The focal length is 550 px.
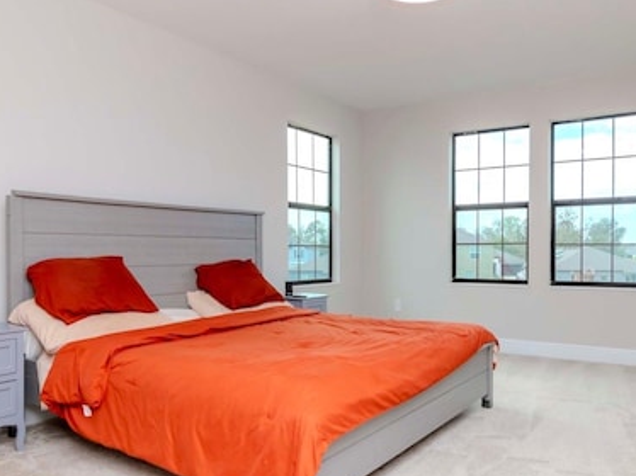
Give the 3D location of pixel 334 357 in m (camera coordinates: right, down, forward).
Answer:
(0.08, 0.54, 2.47)

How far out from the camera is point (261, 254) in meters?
4.68

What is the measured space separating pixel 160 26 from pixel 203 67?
17.5 inches

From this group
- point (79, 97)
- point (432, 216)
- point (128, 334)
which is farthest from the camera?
point (432, 216)

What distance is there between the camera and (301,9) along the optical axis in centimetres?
363

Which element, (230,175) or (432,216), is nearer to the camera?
(230,175)

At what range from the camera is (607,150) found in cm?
474

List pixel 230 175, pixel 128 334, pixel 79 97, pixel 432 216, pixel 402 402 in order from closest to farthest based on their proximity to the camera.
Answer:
1. pixel 402 402
2. pixel 128 334
3. pixel 79 97
4. pixel 230 175
5. pixel 432 216

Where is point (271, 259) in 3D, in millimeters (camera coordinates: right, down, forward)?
(-394, 192, 4932)

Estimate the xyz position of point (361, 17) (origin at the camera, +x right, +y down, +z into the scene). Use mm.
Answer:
(300, -1460, 3724)

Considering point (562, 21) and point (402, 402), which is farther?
point (562, 21)

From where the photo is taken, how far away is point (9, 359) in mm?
2827

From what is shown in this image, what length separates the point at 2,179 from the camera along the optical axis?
3.28 m

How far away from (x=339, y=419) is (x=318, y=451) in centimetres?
14

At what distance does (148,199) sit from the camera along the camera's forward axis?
4.00m

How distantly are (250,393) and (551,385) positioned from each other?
2.74 metres

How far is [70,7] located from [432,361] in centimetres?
301

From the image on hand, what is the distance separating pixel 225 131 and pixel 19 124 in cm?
155

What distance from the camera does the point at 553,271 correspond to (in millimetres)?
4961

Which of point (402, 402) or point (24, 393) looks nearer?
point (402, 402)

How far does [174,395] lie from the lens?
90.0 inches

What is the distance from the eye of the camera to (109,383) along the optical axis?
2577mm

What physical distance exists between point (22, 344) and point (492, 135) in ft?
14.3
